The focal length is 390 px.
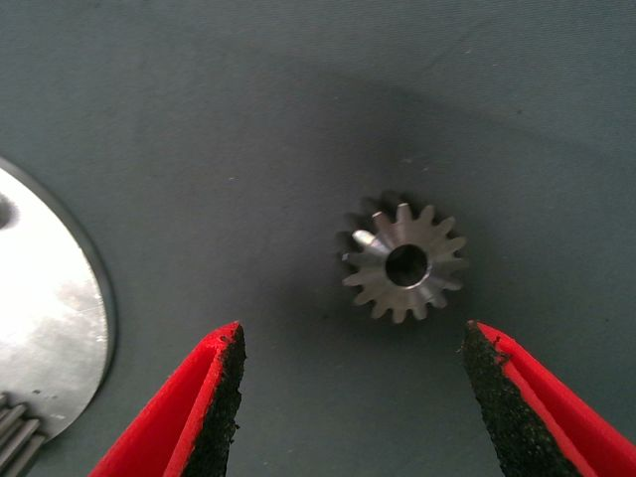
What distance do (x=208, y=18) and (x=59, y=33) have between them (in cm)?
4.9

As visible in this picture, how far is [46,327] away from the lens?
14.3 centimetres

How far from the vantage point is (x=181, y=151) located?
5.43 inches

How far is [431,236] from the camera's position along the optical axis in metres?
0.124

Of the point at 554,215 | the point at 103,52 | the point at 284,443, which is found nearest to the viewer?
the point at 103,52

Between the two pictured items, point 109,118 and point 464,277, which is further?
point 464,277

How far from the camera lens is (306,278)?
0.505 ft

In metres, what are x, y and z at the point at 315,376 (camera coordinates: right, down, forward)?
(-0.002, 0.056, 0.164)

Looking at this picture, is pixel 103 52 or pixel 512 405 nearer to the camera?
pixel 512 405

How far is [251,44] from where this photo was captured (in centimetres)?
13.0

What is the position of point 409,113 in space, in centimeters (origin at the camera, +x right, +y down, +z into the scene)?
(3.2, -4.7, 13.6)

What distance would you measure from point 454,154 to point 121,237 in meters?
0.127

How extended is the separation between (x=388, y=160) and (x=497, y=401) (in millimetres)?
90

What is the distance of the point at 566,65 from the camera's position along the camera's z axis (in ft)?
0.445

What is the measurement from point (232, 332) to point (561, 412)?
6.5 cm

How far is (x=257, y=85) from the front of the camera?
0.437 ft

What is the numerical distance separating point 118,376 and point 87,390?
0.012m

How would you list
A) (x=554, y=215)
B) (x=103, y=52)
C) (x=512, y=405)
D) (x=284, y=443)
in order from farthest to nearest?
(x=284, y=443) → (x=554, y=215) → (x=103, y=52) → (x=512, y=405)

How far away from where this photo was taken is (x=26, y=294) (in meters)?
0.139

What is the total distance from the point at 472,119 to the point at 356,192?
4.9cm

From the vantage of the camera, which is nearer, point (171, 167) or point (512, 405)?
point (512, 405)

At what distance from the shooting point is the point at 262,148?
13.9cm

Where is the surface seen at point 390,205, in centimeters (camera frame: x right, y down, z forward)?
(2.6, -1.5, 14.4)
